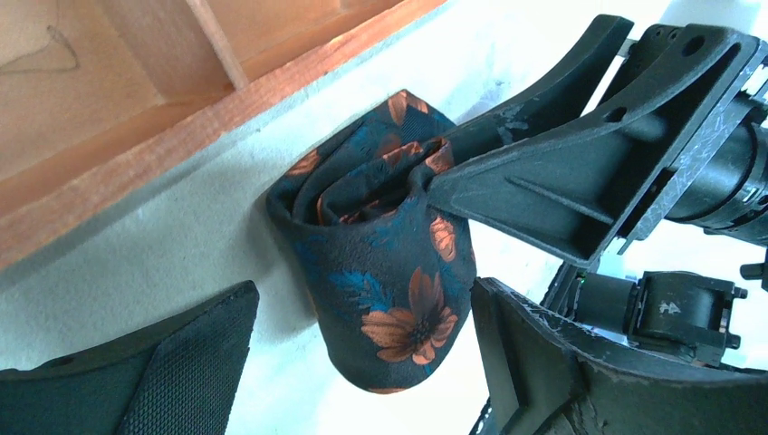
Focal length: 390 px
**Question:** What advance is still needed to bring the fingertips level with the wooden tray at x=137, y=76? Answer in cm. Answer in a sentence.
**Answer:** The along-axis distance from the fingertips to the wooden tray works out to 2.2 centimetres.

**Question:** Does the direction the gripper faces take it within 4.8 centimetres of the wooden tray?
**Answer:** no

